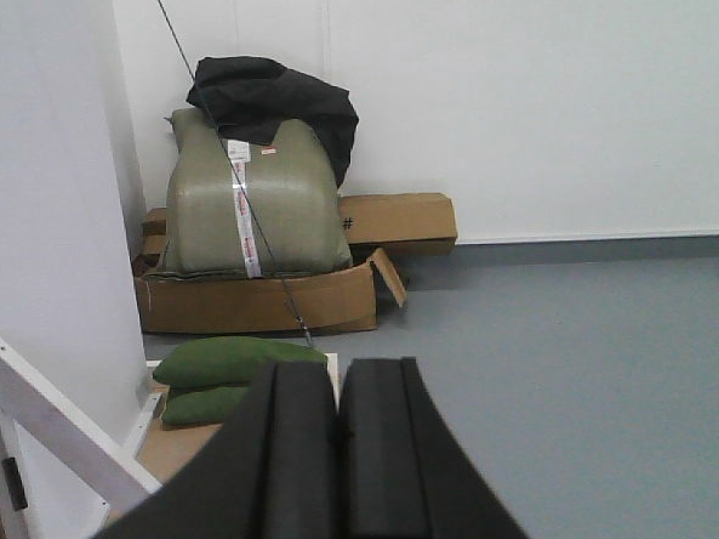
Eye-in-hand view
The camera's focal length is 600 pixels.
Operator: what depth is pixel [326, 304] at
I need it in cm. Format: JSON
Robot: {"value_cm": 200.5}
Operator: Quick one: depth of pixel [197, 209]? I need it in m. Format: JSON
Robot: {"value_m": 1.889}
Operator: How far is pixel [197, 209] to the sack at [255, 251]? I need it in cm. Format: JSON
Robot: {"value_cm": 22.9}
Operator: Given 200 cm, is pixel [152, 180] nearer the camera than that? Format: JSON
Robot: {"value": false}
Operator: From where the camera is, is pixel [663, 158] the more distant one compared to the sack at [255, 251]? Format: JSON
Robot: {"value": true}
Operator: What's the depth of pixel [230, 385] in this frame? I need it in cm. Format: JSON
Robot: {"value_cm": 159.7}
